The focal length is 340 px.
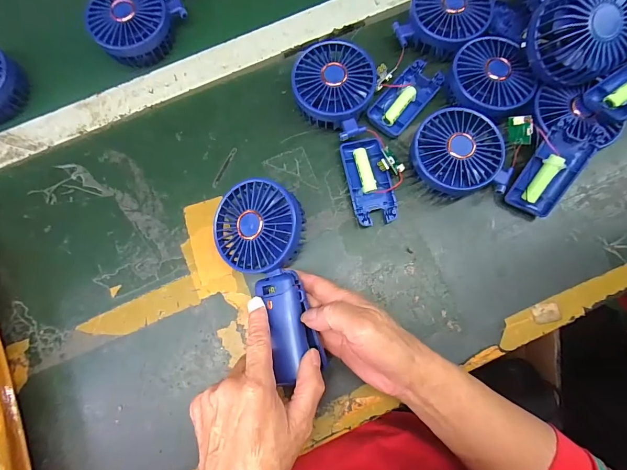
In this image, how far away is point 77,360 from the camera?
1.106 ft

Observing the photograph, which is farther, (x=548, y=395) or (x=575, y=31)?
(x=548, y=395)

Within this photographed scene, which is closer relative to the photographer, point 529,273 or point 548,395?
point 529,273

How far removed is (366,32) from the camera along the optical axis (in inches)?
15.84

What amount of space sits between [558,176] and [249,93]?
0.339m

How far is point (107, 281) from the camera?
13.86 inches

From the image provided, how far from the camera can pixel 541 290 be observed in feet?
1.119

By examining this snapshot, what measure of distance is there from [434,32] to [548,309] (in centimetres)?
30.9

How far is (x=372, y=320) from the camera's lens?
10.12 inches

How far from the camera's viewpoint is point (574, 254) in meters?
0.349

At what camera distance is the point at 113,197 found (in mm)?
370

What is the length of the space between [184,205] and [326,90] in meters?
0.195

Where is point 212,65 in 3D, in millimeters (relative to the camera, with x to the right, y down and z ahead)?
(-118, -198, 392)

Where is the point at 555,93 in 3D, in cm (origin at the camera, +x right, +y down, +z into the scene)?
(24.2, -14.1, 33.8)

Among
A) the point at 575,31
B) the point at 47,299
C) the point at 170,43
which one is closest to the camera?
the point at 575,31

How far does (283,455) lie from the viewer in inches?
9.27

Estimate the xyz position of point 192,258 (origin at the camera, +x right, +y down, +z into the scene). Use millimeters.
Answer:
(-128, 25, 357)

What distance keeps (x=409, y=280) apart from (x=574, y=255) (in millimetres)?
174

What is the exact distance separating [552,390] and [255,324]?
0.674 meters

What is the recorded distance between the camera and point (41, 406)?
0.326 metres

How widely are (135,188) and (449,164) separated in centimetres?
33.2

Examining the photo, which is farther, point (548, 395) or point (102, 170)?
point (548, 395)

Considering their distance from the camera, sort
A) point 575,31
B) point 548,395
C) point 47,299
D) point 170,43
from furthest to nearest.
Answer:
1. point 548,395
2. point 170,43
3. point 47,299
4. point 575,31
